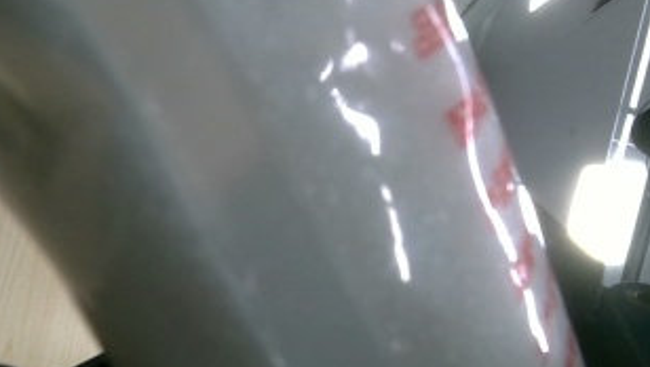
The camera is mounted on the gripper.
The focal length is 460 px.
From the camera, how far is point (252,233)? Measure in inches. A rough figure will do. approximately 2 inches
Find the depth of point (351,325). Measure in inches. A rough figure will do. approximately 2 inches
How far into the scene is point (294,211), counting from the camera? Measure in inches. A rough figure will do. approximately 2 inches
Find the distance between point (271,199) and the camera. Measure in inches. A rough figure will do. approximately 2 inches
